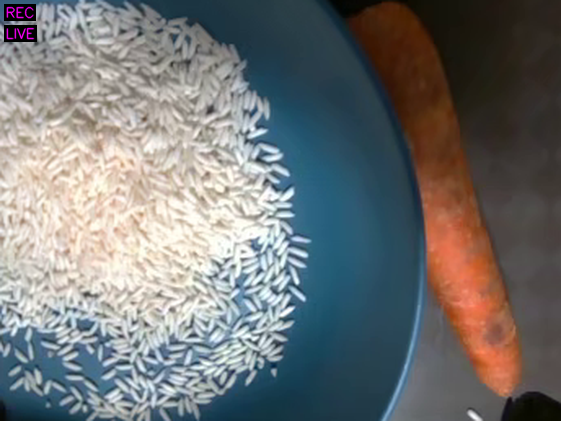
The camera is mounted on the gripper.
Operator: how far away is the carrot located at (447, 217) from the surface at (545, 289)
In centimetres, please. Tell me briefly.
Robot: I get 5.6 cm.
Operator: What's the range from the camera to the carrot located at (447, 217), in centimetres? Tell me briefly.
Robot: About 15.6 cm from the camera.
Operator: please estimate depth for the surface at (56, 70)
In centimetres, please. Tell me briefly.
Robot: Around 16.1 cm.
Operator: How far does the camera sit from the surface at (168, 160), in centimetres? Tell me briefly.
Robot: The camera is 16.6 cm from the surface at (168, 160).
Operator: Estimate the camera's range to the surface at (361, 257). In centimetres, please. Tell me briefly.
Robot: 15.6 cm, roughly.
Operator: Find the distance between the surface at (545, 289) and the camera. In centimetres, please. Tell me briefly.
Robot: The camera is 18.4 cm from the surface at (545, 289).
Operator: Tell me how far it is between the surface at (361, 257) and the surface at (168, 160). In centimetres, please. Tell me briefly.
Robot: I'd say 6.6 cm.
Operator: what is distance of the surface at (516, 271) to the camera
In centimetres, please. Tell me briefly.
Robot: Around 18.2 cm.
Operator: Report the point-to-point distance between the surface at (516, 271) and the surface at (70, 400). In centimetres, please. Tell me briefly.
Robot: I'd say 16.6 cm.
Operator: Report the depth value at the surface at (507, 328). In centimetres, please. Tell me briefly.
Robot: 17.1 cm from the camera.
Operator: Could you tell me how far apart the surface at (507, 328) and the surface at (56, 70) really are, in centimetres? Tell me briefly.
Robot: Around 16.3 cm.
